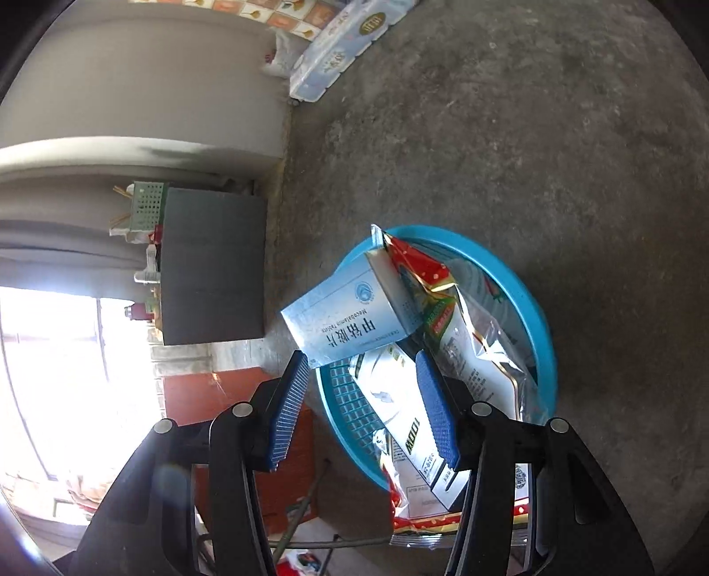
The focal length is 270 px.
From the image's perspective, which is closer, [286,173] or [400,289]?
[400,289]

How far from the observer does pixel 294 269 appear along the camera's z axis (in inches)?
31.37

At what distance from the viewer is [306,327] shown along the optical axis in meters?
0.263

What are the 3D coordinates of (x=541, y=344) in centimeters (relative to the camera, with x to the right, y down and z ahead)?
(11.6, 3.3, 14.6)

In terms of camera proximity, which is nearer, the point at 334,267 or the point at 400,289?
the point at 400,289

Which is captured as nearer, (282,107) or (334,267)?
(334,267)

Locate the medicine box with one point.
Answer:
(345, 319)

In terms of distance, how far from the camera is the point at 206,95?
2.118ft

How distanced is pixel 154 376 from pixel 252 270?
1.745 m

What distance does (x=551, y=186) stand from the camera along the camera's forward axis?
272mm

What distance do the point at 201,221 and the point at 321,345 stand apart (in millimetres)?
829

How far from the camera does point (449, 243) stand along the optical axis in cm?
19.4

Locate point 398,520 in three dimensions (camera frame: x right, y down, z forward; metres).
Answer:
(0.032, 0.206, 0.180)

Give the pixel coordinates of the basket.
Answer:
(547, 336)

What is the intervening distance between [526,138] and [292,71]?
2.625 ft

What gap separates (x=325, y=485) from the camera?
0.706 meters

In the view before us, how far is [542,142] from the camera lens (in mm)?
271

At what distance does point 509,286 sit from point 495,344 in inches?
1.63

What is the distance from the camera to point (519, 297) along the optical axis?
0.158 m
